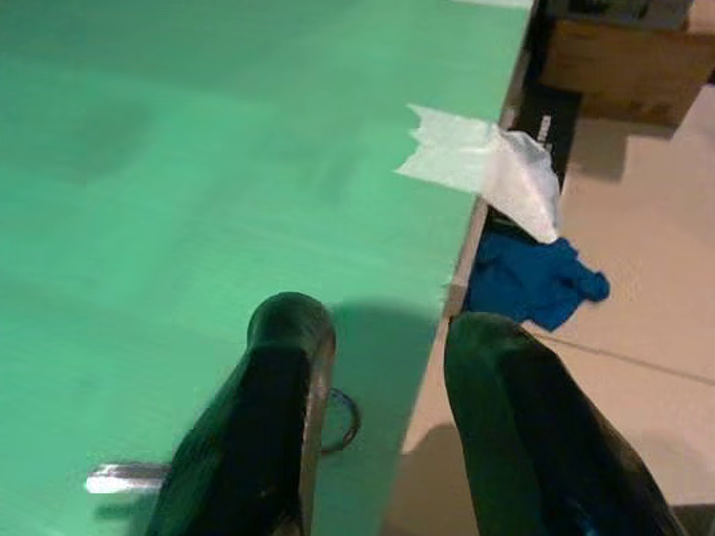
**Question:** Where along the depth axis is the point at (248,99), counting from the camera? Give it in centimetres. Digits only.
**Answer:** 27.1

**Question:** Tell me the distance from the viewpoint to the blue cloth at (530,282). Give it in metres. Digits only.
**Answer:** 0.855

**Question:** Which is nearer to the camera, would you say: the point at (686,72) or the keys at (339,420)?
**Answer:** keys at (339,420)

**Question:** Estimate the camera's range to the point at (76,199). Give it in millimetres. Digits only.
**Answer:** 236

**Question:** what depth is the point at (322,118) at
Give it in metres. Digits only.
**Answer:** 0.260

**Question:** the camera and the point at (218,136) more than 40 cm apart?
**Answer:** No.

